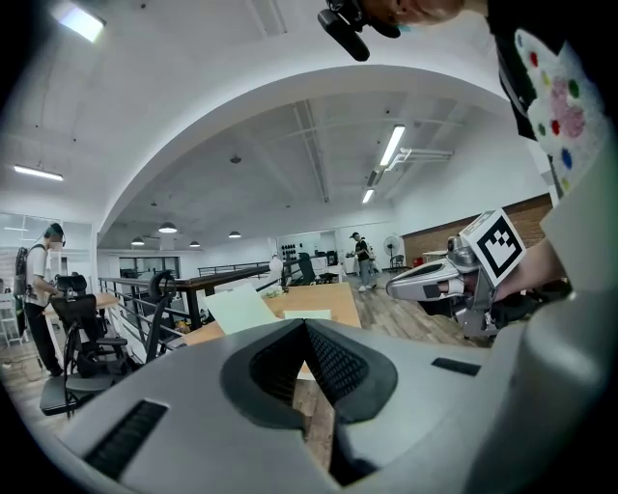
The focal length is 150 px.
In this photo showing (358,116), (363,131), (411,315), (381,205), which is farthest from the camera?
(381,205)

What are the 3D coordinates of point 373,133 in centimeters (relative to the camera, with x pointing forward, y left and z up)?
(253.0, -144.9, 247.0)

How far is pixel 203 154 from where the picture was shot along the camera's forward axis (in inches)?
99.67

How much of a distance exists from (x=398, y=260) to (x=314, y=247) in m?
3.43

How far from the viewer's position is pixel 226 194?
440.8 cm

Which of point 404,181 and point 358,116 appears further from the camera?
point 404,181

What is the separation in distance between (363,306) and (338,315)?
2.33 meters

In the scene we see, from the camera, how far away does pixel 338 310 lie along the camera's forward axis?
0.79m

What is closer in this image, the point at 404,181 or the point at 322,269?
the point at 322,269

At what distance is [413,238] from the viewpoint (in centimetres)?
459.6

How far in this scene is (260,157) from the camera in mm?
3090

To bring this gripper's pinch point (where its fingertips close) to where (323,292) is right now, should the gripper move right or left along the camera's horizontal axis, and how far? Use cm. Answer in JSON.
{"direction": "right", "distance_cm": 13.2}

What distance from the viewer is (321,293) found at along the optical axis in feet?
3.88

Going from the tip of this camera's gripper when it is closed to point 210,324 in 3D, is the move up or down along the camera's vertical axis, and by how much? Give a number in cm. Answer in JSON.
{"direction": "down", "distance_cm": 39.2}

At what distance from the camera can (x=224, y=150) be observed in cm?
259.5

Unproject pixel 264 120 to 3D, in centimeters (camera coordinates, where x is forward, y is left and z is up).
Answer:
(209.6, 77.6, 231.4)

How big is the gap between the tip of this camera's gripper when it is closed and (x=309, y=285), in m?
2.62

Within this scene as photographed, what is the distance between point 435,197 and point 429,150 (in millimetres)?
1484

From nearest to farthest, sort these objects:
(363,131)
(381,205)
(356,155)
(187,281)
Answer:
(187,281) < (363,131) < (356,155) < (381,205)

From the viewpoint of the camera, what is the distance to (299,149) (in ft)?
10.04

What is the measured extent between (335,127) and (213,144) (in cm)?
252.4

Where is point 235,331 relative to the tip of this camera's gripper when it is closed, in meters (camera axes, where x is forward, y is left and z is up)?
(0.369, 0.283, -0.274)

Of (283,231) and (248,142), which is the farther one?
(283,231)

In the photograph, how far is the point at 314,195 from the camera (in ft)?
18.19

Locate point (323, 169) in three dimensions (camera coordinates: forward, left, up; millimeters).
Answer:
(3805, -488, 2190)

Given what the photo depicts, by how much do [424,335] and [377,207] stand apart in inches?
208.99

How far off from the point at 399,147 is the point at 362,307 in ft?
11.30
